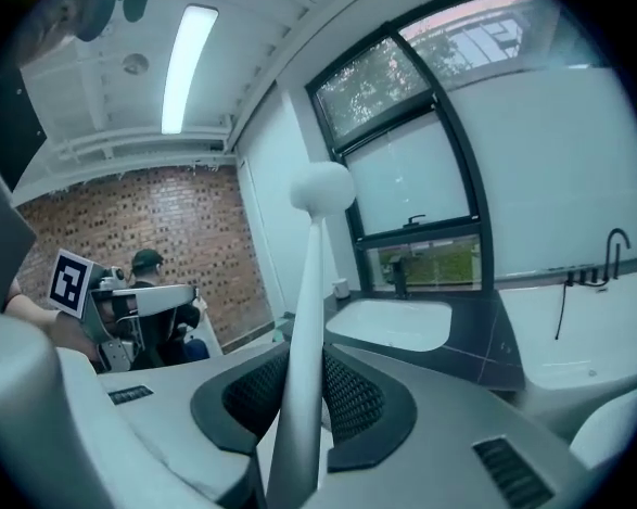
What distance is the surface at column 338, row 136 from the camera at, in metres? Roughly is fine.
1.7 m.
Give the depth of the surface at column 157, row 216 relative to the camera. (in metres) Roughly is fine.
1.9 m.
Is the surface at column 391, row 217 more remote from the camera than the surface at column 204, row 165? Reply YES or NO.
NO.
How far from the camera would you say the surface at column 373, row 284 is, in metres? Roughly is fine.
1.9 m.
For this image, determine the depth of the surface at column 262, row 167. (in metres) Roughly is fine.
2.3 m.
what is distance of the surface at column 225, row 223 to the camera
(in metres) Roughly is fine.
2.8 m.
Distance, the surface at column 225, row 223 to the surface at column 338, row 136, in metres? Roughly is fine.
2.4 m.
